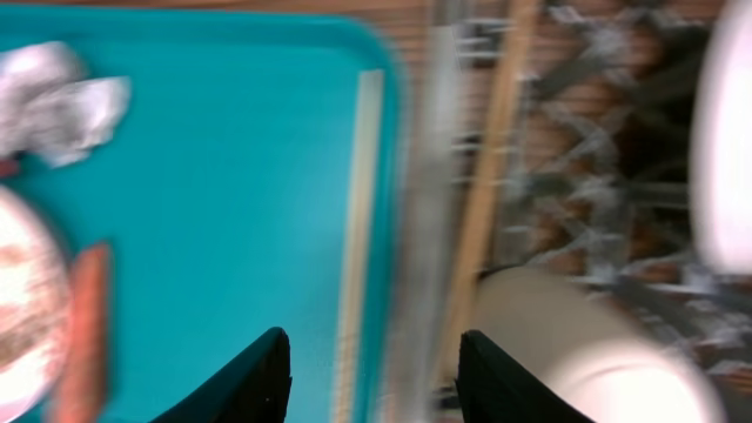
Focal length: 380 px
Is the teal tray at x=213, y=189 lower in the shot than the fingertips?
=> No.
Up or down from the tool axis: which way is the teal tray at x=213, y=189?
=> Move down.
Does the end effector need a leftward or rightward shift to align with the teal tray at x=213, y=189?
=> Should be left.
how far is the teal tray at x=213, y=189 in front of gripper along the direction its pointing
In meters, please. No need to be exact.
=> Around 0.16 m forward.
